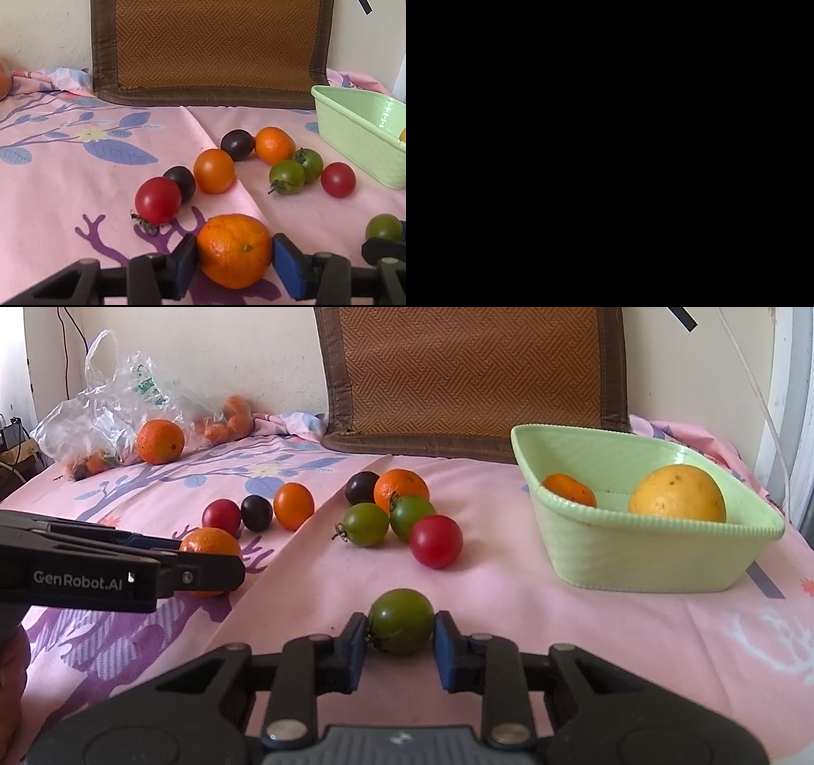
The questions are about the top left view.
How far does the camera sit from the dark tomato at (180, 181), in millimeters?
196 mm
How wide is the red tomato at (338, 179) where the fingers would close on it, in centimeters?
3 cm
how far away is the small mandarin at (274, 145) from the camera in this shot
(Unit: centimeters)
26 cm
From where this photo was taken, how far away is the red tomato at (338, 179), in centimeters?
24 cm
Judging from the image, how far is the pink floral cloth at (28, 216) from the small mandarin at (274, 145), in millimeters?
199 mm
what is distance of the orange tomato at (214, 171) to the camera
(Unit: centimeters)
21 cm
